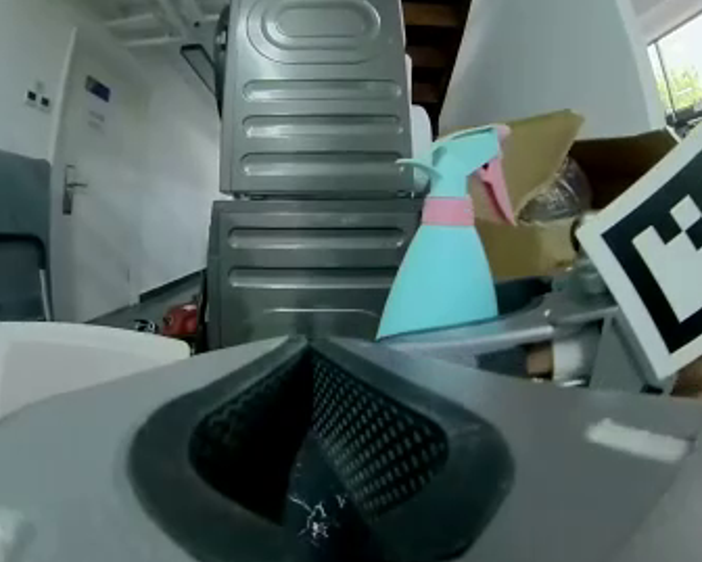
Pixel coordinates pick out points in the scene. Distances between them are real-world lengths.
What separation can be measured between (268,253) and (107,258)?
2.234 m

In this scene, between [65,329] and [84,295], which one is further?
[84,295]

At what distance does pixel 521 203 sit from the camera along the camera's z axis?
1.712 ft

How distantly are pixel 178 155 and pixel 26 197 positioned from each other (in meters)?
2.110

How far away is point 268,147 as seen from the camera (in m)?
0.668

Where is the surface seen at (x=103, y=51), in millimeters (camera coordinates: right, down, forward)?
(-1876, -1639, 1496)

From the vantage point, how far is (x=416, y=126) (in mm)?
737

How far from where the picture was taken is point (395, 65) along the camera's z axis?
66.6 cm

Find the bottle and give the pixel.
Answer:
[443,276]

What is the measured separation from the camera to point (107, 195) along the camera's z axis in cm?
199.1

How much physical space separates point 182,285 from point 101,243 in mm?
1203

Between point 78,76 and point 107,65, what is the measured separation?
0.369m

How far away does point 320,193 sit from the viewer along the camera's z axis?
2.323 ft

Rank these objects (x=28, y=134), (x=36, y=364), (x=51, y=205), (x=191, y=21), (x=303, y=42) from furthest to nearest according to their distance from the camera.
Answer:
(x=191, y=21), (x=51, y=205), (x=28, y=134), (x=303, y=42), (x=36, y=364)

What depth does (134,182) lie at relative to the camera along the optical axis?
7.680ft

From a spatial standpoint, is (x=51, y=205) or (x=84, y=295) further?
(x=84, y=295)

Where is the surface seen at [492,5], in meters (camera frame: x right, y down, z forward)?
(0.892, -1.491, 1.307)

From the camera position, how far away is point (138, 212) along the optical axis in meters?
2.476
